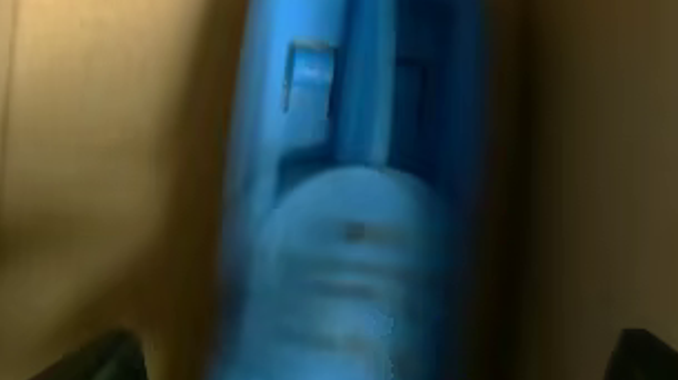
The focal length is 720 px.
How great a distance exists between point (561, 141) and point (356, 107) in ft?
0.156

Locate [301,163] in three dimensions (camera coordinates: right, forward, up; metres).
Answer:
(-0.008, 0.152, 0.006)

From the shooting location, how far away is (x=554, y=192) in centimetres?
16.3

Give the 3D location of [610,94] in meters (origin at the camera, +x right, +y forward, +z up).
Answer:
(0.051, 0.133, 0.018)

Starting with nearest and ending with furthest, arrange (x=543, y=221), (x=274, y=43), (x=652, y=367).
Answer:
(x=652, y=367), (x=274, y=43), (x=543, y=221)

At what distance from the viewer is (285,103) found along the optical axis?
151 mm

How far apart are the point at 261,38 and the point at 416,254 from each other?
2.17 inches

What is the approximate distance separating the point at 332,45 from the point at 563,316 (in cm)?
7.5

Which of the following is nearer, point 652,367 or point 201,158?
point 652,367

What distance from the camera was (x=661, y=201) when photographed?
4.44 inches

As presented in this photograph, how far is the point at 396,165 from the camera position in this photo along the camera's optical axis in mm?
153

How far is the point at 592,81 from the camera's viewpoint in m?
0.142

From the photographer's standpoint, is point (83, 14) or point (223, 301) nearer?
point (223, 301)

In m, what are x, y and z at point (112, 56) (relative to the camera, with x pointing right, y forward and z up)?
(-0.057, 0.182, 0.034)

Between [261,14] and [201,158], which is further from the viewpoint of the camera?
[201,158]

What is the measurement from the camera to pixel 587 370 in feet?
0.461

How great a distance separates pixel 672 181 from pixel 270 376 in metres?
0.085

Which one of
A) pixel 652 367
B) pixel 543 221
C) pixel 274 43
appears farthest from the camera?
pixel 543 221

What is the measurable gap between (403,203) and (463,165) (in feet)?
0.055

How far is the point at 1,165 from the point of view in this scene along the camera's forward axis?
182 millimetres

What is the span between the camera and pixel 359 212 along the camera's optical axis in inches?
5.82

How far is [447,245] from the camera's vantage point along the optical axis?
0.152 metres

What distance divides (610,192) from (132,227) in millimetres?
116
